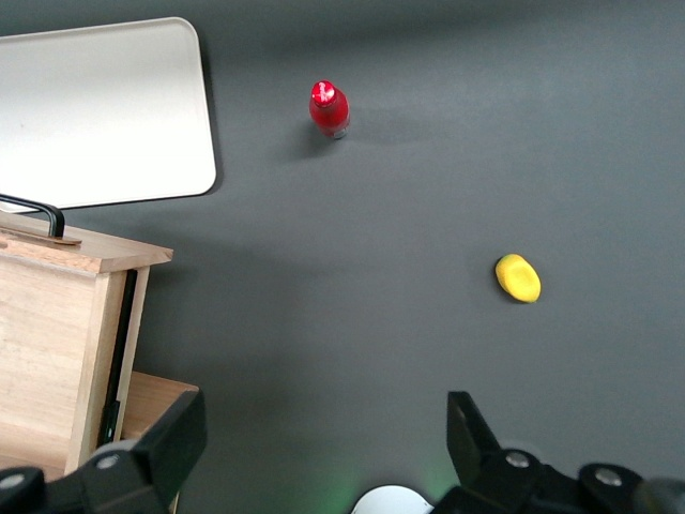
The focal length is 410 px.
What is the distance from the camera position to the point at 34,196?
2.225 feet

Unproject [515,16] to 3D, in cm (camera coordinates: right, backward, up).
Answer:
(26.0, -63.4, 37.4)

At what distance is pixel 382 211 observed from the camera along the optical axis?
67.5 cm

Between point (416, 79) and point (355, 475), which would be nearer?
point (416, 79)

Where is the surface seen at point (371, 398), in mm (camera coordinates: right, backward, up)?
(42, -715, -246)

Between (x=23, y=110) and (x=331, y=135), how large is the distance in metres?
0.50

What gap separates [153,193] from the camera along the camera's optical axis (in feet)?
2.21

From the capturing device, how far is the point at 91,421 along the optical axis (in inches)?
17.31

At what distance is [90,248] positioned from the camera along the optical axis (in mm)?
428

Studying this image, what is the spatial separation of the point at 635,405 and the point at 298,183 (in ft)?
2.27

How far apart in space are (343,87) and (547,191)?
1.211 feet

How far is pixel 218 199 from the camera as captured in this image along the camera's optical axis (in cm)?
67.7

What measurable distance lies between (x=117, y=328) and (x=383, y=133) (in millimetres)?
465

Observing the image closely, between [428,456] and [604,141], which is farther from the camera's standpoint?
[428,456]

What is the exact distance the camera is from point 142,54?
2.125 feet

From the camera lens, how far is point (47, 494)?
9.4 cm

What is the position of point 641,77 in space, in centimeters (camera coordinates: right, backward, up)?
(46.2, -64.1, 28.2)

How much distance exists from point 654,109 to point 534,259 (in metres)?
0.30

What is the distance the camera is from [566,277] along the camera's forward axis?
0.68 meters

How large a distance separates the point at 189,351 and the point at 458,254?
487 millimetres

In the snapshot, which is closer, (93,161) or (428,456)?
(93,161)
